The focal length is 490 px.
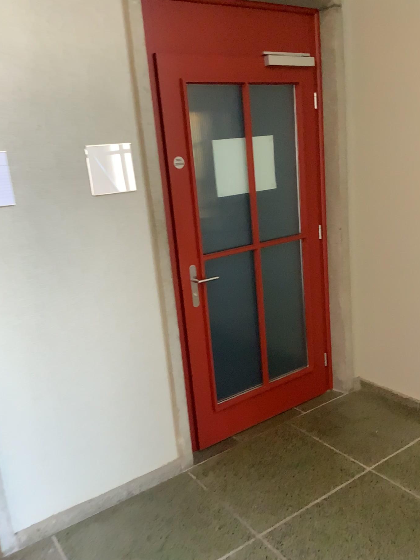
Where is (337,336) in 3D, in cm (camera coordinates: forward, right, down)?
(331, 86, 38)

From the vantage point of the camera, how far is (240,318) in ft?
9.39

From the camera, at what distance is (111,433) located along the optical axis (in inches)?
95.0

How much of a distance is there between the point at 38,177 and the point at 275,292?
61.1 inches

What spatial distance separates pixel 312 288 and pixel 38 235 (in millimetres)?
1768

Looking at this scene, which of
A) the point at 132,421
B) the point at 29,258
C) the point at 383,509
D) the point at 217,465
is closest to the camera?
the point at 29,258

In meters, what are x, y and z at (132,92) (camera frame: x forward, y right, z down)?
(2.21, -0.35, -0.84)

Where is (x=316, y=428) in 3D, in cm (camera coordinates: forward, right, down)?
(291, 63, 88)

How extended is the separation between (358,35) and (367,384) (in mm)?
2189

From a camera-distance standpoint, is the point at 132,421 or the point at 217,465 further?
the point at 217,465

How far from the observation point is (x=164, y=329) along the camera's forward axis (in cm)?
249

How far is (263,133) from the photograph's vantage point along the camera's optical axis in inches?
108

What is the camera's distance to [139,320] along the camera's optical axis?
2409 mm

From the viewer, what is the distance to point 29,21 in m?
1.94

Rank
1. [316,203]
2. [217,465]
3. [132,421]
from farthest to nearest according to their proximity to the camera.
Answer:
1. [316,203]
2. [217,465]
3. [132,421]

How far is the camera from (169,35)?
7.71 feet

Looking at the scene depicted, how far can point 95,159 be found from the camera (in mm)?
2163

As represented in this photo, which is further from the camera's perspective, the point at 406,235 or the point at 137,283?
the point at 406,235

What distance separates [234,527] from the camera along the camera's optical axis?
2192mm

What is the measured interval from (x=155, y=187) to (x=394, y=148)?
1.40 m

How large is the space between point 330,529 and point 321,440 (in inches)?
27.1

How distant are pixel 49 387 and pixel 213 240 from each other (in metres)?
1.12

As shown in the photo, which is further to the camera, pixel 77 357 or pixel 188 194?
pixel 188 194
